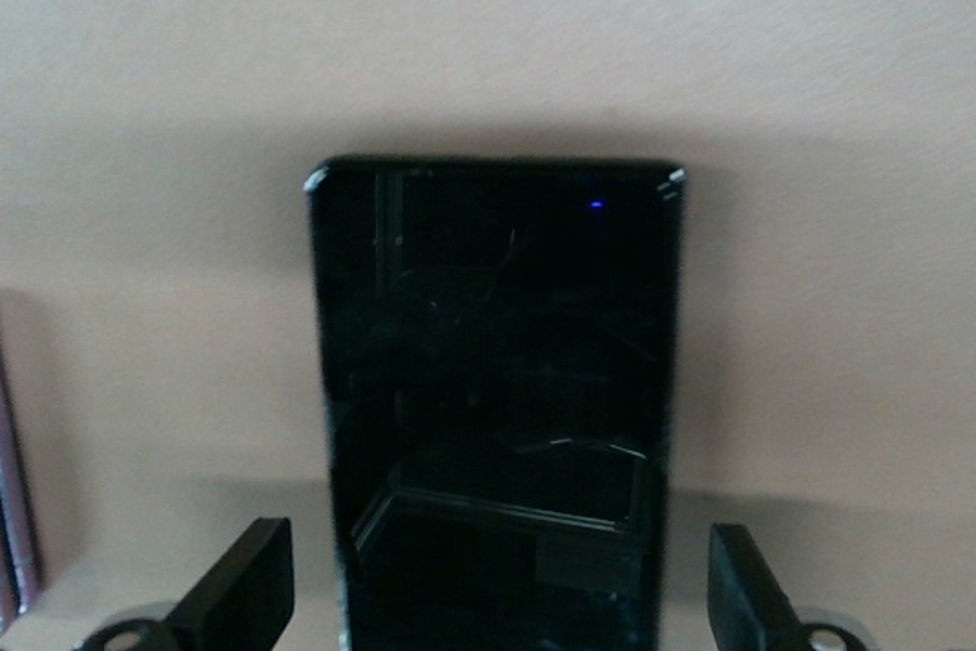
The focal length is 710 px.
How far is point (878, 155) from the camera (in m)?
0.130
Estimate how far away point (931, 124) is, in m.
0.128
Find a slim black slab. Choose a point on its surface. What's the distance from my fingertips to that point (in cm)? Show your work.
Where the fingertips would meet: pixel (503, 537), depth ≈ 16.4 cm
Slim black slab: pixel (497, 416), depth ≈ 13.9 cm
Ahead = object depth - fingertip depth = 13.9 - 16.4 = -2.5 cm
Right of the fingertips ≈ 0.0 cm
Down from the fingertips ≈ -3.4 cm
Straight-line distance = sqrt(ahead^2 + right^2 + down^2) = sqrt((-2.5)^2 + 0.0^2 + (-3.4)^2) = 4.2 cm
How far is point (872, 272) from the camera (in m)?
0.136
